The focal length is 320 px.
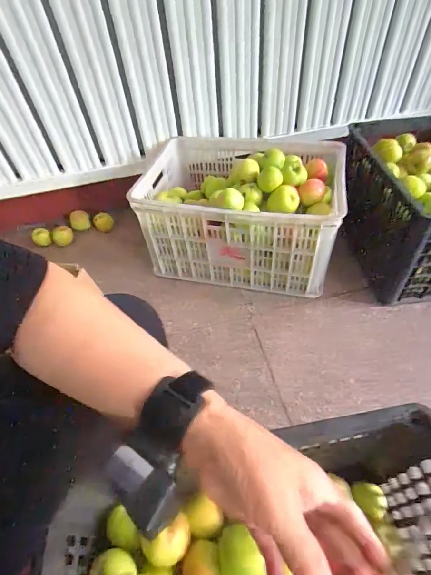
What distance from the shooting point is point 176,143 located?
3.381 feet

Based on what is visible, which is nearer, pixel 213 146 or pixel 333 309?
pixel 333 309

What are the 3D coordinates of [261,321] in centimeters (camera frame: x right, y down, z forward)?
(12.6, 9.2, 86.9)

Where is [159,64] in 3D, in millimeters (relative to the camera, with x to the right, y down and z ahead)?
(-227, -898, 1280)

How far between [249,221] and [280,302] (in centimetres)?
26.1

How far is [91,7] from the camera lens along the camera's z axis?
0.901 metres

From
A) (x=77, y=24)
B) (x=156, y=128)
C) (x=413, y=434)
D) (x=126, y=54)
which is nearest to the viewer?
(x=413, y=434)

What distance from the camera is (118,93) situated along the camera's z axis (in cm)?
110.9

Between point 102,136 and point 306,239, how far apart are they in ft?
2.849

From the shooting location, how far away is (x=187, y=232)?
857mm

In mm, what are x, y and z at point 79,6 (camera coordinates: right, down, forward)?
(-386, -797, 903)

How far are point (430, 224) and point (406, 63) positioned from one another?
0.741 metres

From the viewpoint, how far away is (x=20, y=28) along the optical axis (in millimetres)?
877

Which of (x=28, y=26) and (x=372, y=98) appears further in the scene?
(x=372, y=98)

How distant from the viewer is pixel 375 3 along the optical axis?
2.987 ft

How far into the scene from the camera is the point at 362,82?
1127 mm

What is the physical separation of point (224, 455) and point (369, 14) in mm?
1257

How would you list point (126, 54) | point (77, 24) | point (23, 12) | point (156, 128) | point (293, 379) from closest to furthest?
point (293, 379) < point (23, 12) < point (77, 24) < point (126, 54) < point (156, 128)

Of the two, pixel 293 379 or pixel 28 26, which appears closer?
pixel 293 379

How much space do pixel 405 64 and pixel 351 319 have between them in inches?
35.61

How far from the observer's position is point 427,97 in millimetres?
1152

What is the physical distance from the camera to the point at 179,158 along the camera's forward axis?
3.516ft

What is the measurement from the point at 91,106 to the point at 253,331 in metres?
0.970
